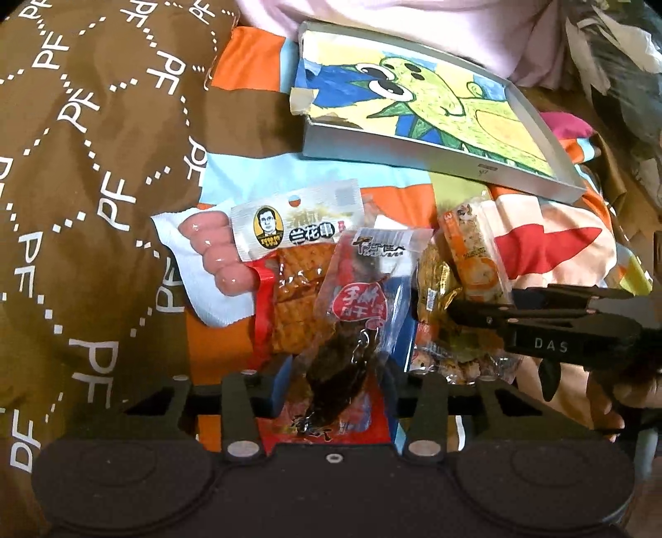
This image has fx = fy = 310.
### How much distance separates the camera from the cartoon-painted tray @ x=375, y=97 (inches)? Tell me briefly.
The cartoon-painted tray @ x=375, y=97 appears at a camera distance of 11.4 in.

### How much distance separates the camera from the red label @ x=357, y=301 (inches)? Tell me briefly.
The red label @ x=357, y=301 appears at a camera distance of 6.0 in.

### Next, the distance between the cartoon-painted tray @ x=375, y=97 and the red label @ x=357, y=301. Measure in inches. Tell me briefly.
The distance from the cartoon-painted tray @ x=375, y=97 to the red label @ x=357, y=301 is 10.0 in.

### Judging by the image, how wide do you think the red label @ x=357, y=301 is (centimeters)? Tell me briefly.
For the red label @ x=357, y=301, the width is 1.9 cm.

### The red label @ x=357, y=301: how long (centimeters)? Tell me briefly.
Measured along its longest side, the red label @ x=357, y=301 is about 2.7 cm.

